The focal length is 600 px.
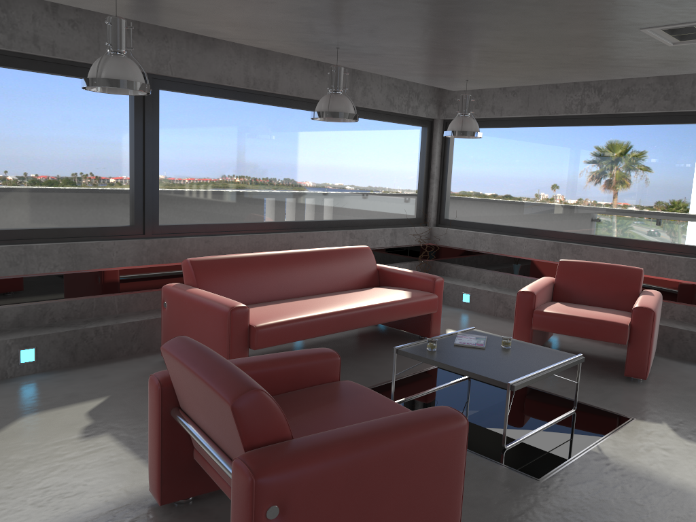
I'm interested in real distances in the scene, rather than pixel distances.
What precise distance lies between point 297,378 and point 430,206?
18.6ft

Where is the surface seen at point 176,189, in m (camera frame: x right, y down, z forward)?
(-1.67, -0.70, 5.85)

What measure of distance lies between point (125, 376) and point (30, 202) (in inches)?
64.8

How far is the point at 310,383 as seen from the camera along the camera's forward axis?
328cm

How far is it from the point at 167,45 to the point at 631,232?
526cm

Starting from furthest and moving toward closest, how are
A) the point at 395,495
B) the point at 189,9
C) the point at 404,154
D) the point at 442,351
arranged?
the point at 404,154, the point at 442,351, the point at 189,9, the point at 395,495

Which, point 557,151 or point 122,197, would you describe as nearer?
point 122,197

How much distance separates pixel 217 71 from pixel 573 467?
4.59 metres

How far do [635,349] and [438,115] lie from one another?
4364mm

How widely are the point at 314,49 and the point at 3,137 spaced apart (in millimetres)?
2552

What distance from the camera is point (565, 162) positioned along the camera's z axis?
7.27m

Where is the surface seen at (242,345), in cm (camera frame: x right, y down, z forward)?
(-78, 63, 446)

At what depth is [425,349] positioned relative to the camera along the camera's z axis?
4.37 metres

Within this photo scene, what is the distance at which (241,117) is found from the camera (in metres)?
6.26

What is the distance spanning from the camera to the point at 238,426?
2.15m

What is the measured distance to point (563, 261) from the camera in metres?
6.25

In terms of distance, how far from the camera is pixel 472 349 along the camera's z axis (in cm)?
445

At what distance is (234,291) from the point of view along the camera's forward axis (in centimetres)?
524

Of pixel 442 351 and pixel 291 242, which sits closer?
pixel 442 351

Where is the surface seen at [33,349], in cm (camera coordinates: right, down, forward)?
(-243, 68, 467)

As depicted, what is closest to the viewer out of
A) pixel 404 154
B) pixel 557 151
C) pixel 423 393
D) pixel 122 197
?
pixel 423 393

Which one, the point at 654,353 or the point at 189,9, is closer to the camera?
the point at 189,9

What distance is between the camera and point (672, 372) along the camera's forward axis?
552 centimetres
